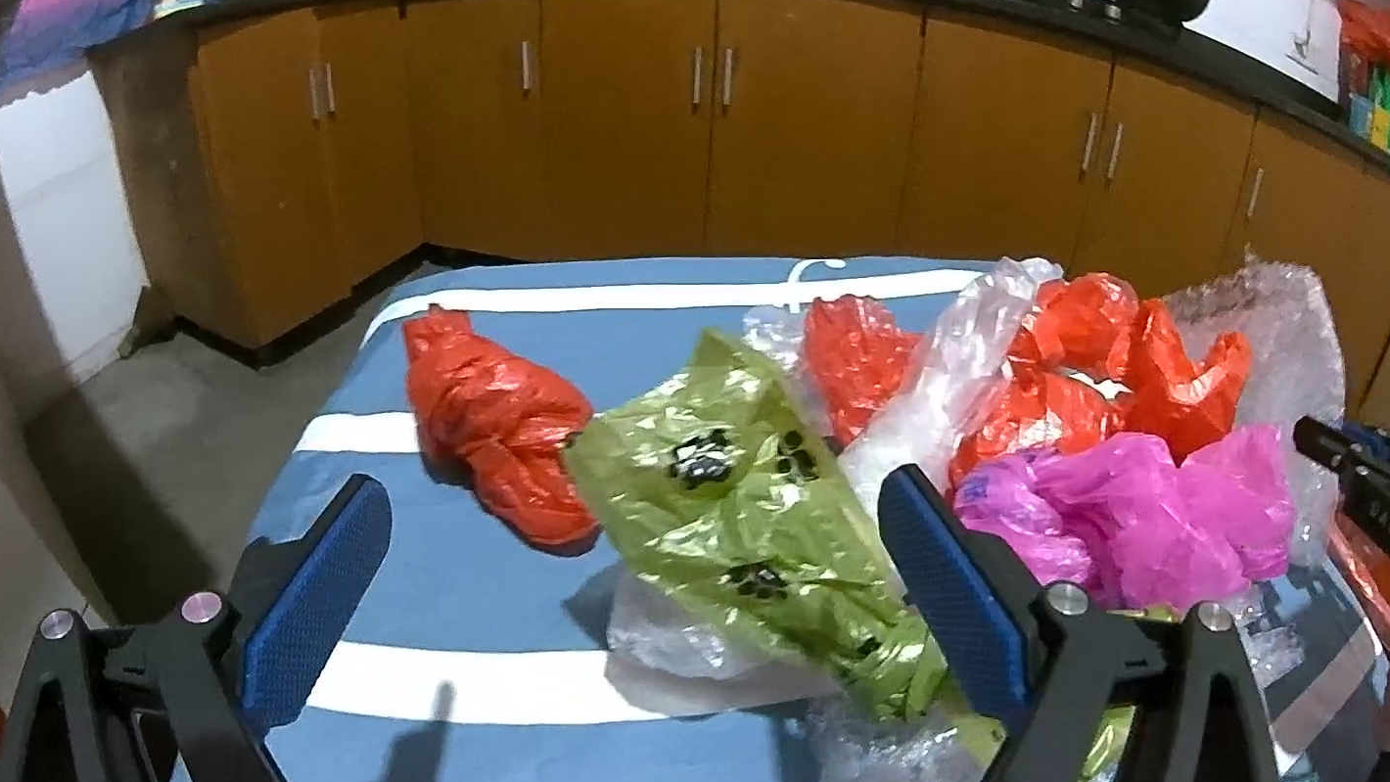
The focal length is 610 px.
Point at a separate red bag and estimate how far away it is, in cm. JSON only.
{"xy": [493, 412], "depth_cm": 22.9}
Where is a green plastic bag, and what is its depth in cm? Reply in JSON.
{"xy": [717, 496], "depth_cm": 14.8}
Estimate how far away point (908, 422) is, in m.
0.192
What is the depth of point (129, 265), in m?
1.192
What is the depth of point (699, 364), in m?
0.166
